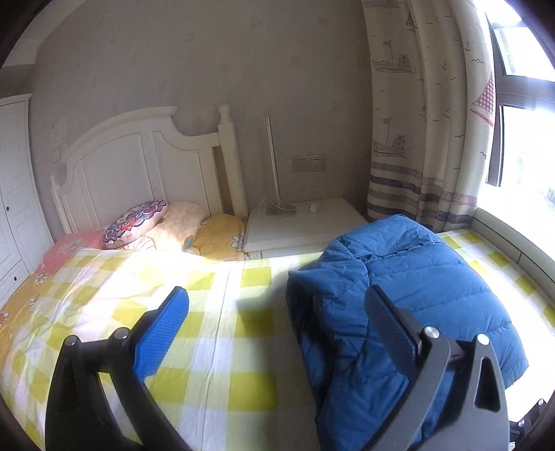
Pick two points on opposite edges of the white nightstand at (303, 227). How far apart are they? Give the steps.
Real size ≈ 51.7 cm
Endpoints: (245, 235), (365, 219)
Size in the image = √((365 - 245)² + (235 - 219)²) = 121 px
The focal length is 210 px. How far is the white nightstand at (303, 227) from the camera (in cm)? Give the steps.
Distance from the camera = focal length × real size / size in the image = 210 × 51.7 / 121 = 89.7 cm
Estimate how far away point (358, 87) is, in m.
0.873
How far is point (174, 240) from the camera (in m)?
0.782
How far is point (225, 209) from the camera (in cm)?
110.7
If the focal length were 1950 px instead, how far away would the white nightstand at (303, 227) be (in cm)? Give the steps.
Distance from the camera = focal length × real size / size in the image = 1950 × 51.7 / 121 = 833.2 cm
